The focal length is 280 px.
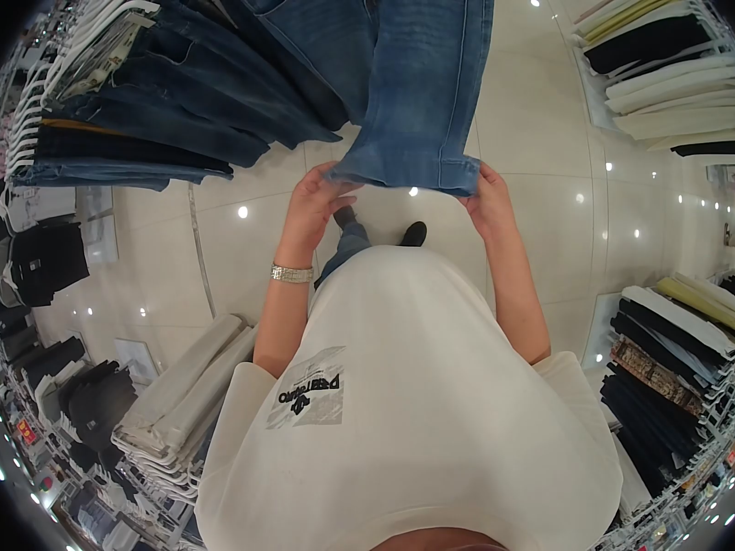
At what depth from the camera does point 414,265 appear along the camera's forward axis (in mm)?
400

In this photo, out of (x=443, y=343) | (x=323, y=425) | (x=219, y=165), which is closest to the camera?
(x=323, y=425)

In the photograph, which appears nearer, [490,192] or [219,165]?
[490,192]

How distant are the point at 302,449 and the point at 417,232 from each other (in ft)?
4.274

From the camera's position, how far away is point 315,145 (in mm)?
1368

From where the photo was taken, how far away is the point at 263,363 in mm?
394

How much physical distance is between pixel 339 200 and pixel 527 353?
39.9cm

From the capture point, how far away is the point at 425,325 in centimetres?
29.6

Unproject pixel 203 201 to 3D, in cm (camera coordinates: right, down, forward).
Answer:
(-100.2, -44.3, 146.1)

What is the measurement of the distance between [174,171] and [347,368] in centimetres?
117.2

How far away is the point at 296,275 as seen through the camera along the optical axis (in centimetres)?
41.7

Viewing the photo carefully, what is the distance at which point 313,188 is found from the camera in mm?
421

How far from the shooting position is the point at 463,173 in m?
0.369

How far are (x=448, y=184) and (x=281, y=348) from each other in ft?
1.153

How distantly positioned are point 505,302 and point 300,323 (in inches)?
12.76

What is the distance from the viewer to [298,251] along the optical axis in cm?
40.7

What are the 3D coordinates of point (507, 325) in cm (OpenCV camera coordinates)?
(22.4, 8.1, 40.8)

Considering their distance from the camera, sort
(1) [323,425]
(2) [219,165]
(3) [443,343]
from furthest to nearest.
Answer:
(2) [219,165] → (3) [443,343] → (1) [323,425]

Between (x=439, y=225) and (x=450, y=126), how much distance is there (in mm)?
899

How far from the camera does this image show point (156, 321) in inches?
67.10

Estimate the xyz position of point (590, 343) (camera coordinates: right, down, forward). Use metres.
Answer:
(1.581, 0.501, 1.494)
